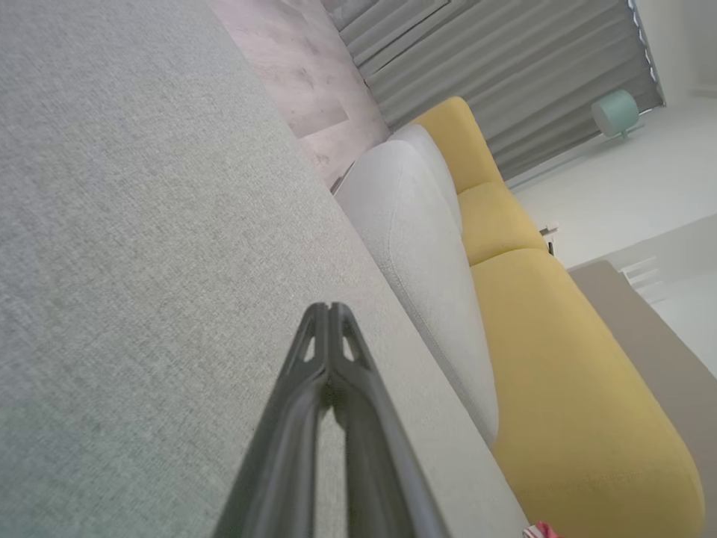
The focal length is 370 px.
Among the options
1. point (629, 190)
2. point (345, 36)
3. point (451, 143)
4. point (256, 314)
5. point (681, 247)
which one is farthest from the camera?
point (345, 36)

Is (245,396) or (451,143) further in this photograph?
(451,143)

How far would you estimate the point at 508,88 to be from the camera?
3.225 metres

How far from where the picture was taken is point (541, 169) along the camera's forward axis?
328.4 cm

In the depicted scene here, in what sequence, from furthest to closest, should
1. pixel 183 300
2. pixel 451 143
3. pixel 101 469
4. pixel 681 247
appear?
1. pixel 451 143
2. pixel 681 247
3. pixel 183 300
4. pixel 101 469

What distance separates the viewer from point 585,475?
730 millimetres

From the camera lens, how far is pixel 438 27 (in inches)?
122.13

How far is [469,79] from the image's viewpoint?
3.233m

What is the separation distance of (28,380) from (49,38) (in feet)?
0.511

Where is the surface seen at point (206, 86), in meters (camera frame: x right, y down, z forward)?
(-0.108, -0.130, 0.253)

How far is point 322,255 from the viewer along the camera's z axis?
0.289 meters

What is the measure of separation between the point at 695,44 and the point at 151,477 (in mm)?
4139

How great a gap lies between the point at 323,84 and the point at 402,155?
3.337 ft

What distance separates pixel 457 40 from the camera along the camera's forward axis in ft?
10.250

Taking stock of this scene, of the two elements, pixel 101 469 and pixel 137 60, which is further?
pixel 137 60

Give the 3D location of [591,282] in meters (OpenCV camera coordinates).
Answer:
(1.045, 0.064, 1.723)

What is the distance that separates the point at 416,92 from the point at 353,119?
1.300 meters

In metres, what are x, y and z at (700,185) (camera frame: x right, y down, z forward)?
(1.690, -0.412, 1.901)

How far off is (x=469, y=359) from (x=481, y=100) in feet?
10.260

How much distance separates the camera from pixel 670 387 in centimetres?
111.8

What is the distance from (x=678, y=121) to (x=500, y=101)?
1.252 m

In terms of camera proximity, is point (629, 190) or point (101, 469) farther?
point (629, 190)

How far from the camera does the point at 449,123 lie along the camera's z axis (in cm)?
267.6
